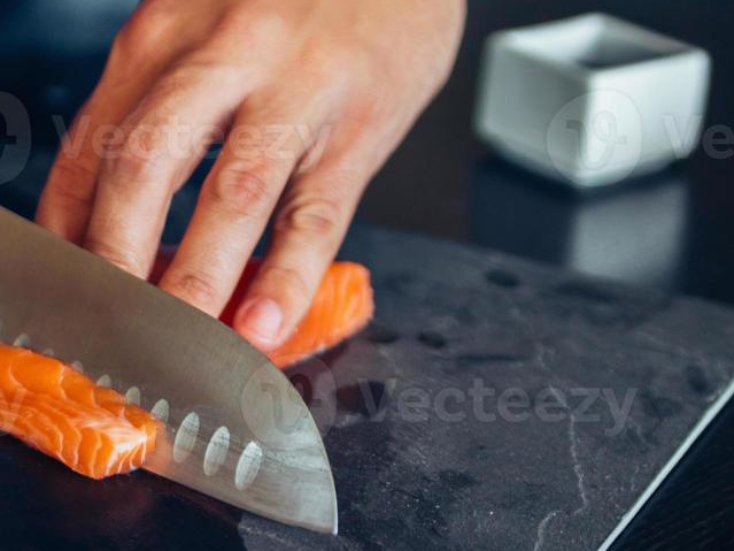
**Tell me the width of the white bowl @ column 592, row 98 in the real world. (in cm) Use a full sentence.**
The white bowl @ column 592, row 98 measures 6.7 centimeters across.

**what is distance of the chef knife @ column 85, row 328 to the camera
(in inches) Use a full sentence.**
The camera sees the chef knife @ column 85, row 328 at a depth of 28.2 inches.

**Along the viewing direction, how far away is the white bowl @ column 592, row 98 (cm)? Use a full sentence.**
Looking through the camera, the white bowl @ column 592, row 98 is about 86.7 centimeters away.

